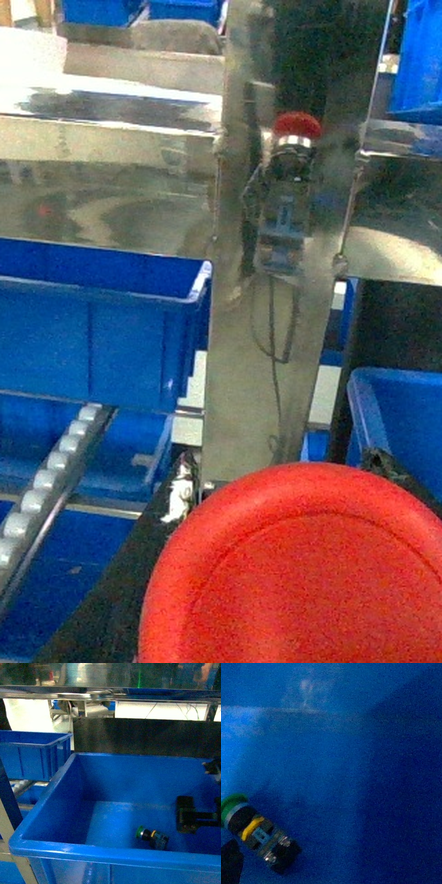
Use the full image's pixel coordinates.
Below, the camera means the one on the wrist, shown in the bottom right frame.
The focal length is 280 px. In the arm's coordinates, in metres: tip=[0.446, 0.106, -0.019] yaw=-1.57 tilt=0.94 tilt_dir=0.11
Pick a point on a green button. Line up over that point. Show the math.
Green button: pixel (256, 833)
Where the gripper would land: (366, 882)
Gap right in the picture ≈ -0.083 m
Gap up in the picture ≈ 0.034 m
Picture right, in the arm's axes = (cos(yaw), sin(yaw)) = (cos(-1.57), sin(-1.57)) = (0.001, -1.000)
Picture up, in the arm's axes = (-sin(yaw), cos(yaw)) = (1.000, 0.001)
Move = gap right · picture right + gap up · picture up = -0.083 · (0.001, -1.000) + 0.034 · (1.000, 0.001) = (0.034, 0.083) m
New position = tip + move = (0.446, 0.106) + (0.034, 0.083) = (0.480, 0.189) m
Distance to move = √(0.034² + 0.083²) = 0.090 m
Lined up already (within 0.02 m)? 0.090 ≥ 0.02, so no
